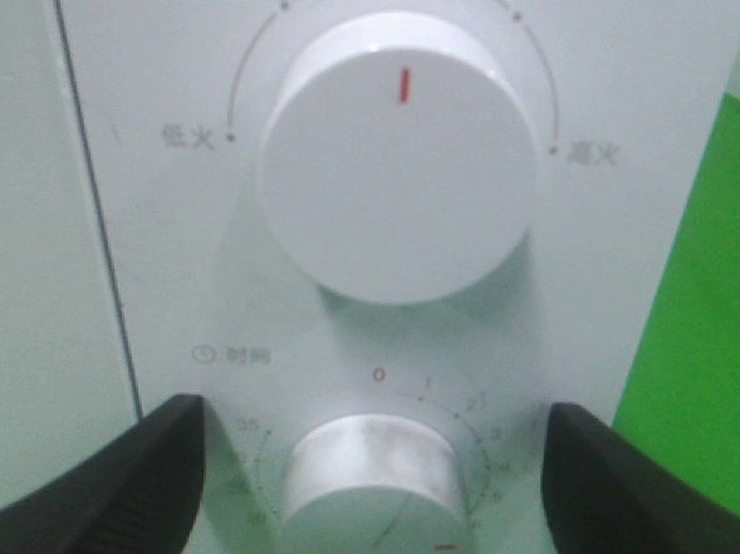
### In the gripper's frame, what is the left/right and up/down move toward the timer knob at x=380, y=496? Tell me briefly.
Slide 0.001 m to the left and 0.005 m down.

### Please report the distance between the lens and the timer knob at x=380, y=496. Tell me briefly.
I'd estimate 0.113 m.

